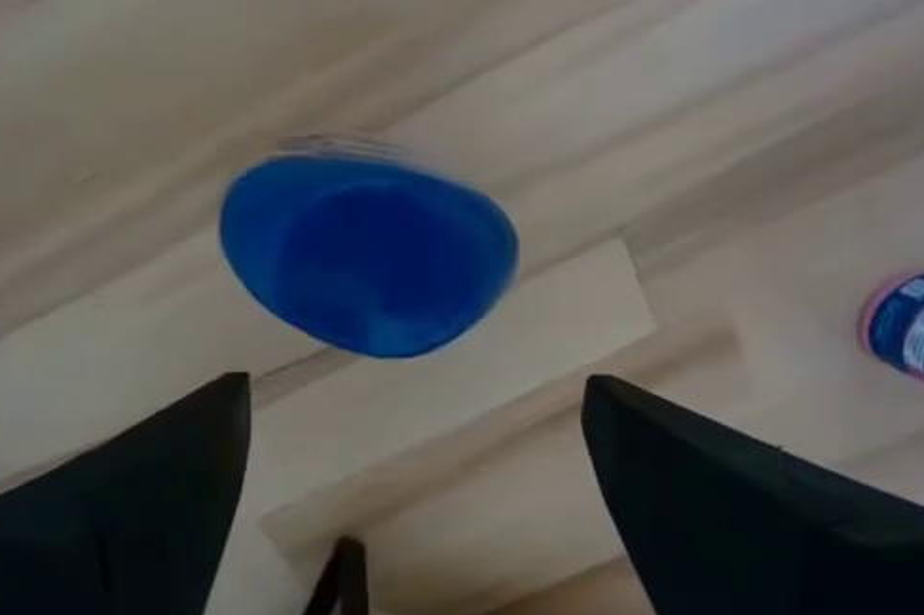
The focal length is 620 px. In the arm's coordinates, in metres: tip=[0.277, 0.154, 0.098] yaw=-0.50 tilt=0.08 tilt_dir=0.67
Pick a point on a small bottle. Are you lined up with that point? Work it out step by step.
Small bottle: at (919, 316)
Going straight down, the gripper lands at: (416, 362)
Gap right in the image ≈ 0.182 m
Gap up in the image ≈ -0.016 m, ignoring height (the point only appears above the landing spot because of the viewpoint)
Image right, in the arm's axes = (cos(yaw), sin(yaw)) = (cos(-0.50), sin(-0.50)) = (0.878, -0.479)
Image up, in the arm's axes = (-sin(yaw), cos(yaw)) = (0.479, 0.878)
Move = gap right * image right + gap up * image up = 0.182 * (0.878, -0.479) + (-0.016) * (0.479, 0.878) = (0.152, -0.101) m
Target = tip + move = (0.277, 0.154) + (0.152, -0.101) = (0.429, 0.053) m
Length of the move = sqrt(0.152^2 + (-0.101)^2) = 0.182 m
Lined up (within 0.02 m)? 0.182 >= 0.02, so no
